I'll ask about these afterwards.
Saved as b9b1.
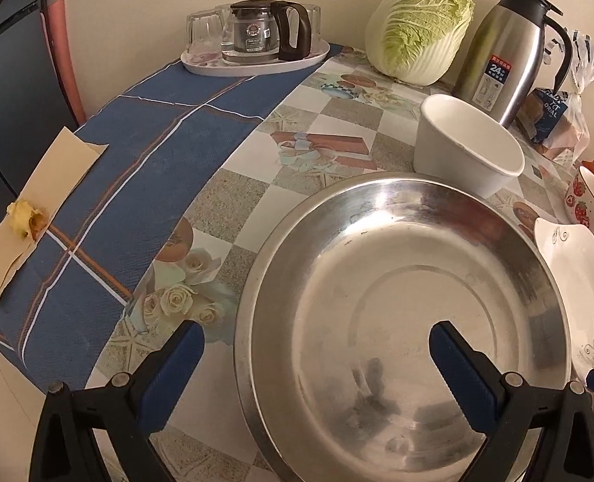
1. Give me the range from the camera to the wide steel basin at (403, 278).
169 millimetres
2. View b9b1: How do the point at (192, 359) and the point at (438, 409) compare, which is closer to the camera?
The point at (192, 359)
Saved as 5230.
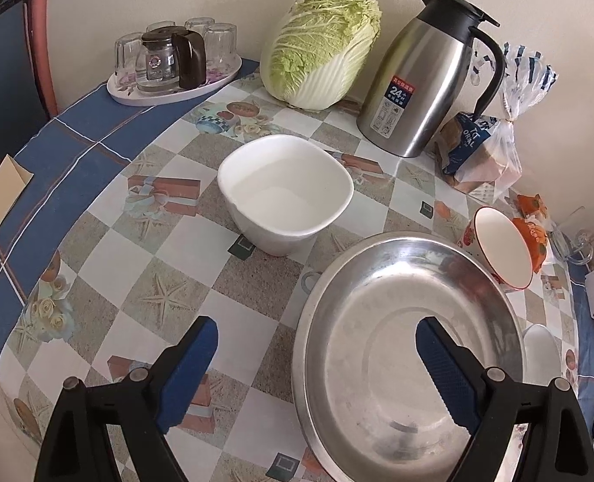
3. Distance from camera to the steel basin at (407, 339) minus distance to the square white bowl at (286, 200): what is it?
-86 millimetres
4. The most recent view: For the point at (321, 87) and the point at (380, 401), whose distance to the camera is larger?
The point at (321, 87)
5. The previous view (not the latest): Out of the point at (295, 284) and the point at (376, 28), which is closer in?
The point at (295, 284)
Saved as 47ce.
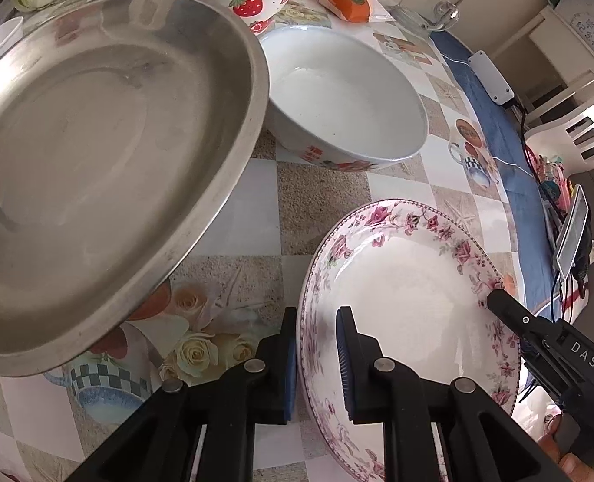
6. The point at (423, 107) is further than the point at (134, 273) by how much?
80 millimetres
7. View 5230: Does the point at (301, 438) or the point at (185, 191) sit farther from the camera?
The point at (185, 191)
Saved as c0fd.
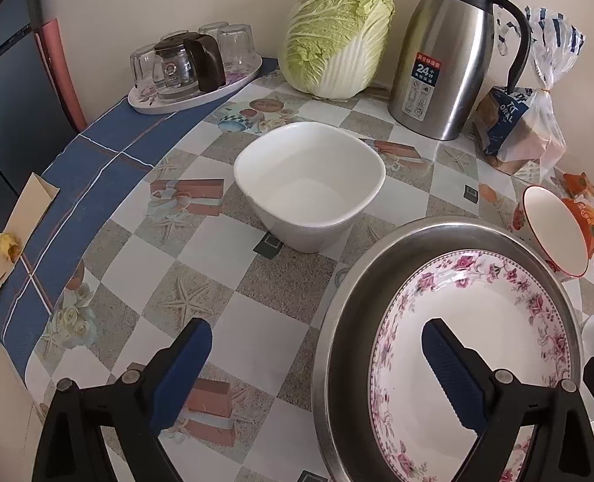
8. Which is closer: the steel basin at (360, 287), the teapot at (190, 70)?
The steel basin
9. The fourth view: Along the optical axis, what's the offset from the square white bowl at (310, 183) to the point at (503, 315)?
-110 millimetres
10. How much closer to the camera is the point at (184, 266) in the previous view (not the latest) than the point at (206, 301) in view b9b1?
27 millimetres
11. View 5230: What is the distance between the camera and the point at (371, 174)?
341 millimetres
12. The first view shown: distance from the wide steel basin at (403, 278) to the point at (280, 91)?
270 millimetres
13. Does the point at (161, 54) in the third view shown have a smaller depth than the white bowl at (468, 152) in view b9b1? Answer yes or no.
Yes
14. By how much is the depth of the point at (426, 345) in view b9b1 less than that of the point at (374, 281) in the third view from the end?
78 millimetres
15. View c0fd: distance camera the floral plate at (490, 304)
165 millimetres
